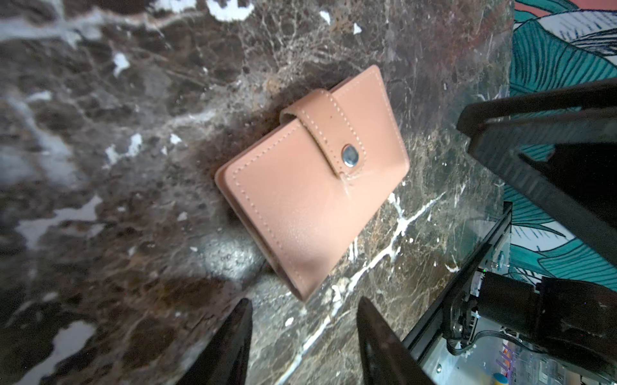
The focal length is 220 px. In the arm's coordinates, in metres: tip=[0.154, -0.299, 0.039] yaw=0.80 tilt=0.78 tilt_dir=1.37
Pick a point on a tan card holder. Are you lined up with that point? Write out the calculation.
Tan card holder: pixel (305, 187)
Going straight down, the gripper lands at: (273, 286)
Gap right in the image ≈ 0.004 m
Gap up in the image ≈ 0.049 m
Image right, in the arm's axes = (cos(yaw), sin(yaw)) = (cos(0.80), sin(0.80)) = (0.697, 0.717)
Image up, in the arm's axes = (-sin(yaw), cos(yaw)) = (-0.717, 0.697)
Move = gap right · image right + gap up · image up = 0.004 · (0.697, 0.717) + 0.049 · (-0.717, 0.697) = (-0.032, 0.037) m
New position = tip + move = (0.154, -0.299) + (-0.032, 0.037) = (0.122, -0.262) m
Distance to move = √((-0.032)² + 0.037²) = 0.049 m
Lined up (within 0.02 m)? 0.049 ≥ 0.02, so no
